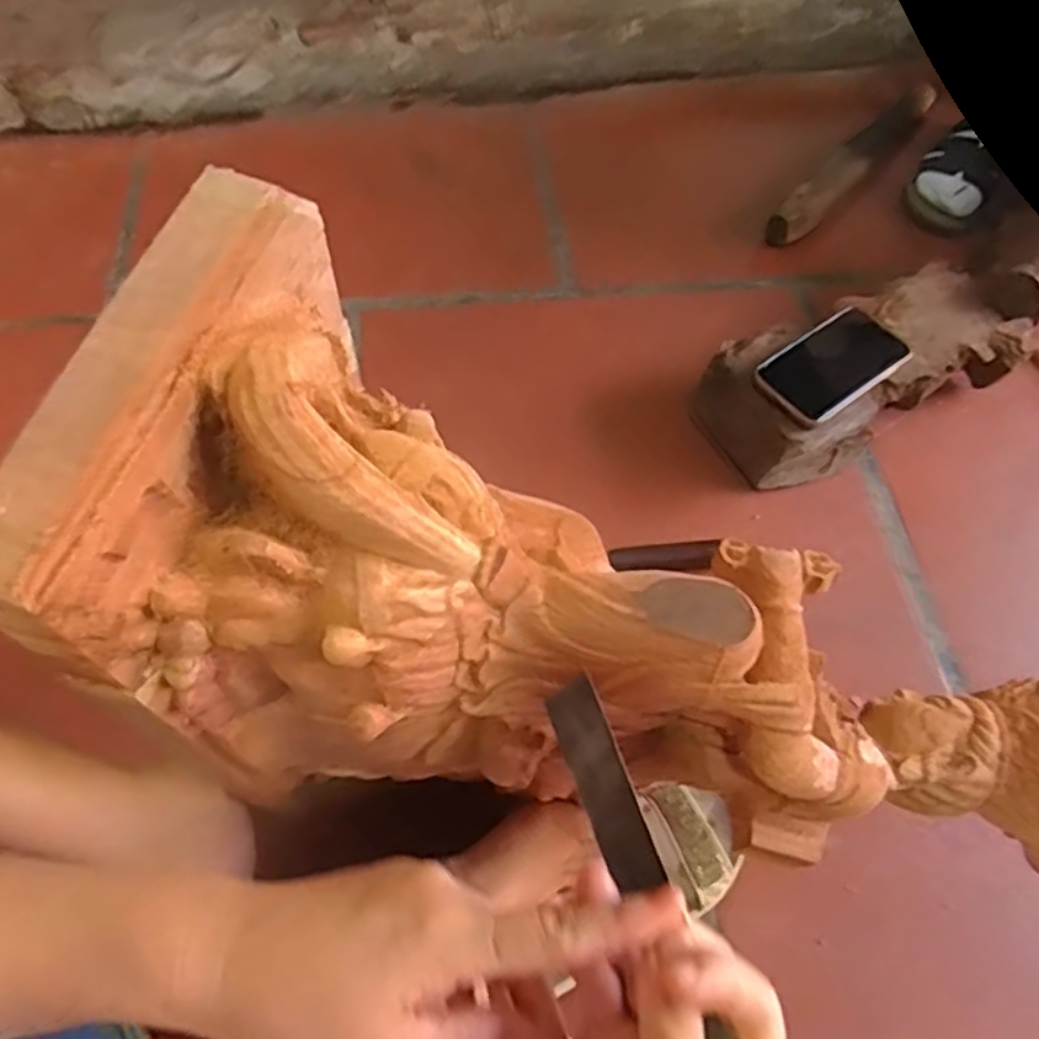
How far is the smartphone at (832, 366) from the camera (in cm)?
71.2
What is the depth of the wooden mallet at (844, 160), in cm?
96.6
